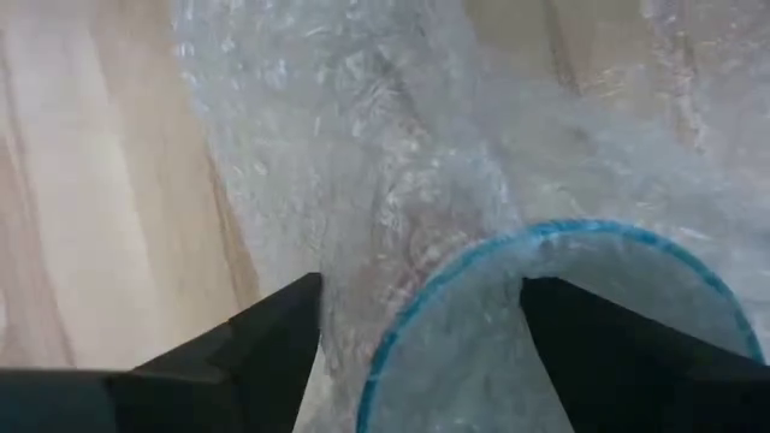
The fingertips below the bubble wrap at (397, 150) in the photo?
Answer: Yep.
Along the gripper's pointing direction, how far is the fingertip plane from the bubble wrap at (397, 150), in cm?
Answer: 6.6 centimetres.
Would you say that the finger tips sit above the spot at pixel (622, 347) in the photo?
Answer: Yep.
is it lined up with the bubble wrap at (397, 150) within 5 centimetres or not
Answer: Yep.
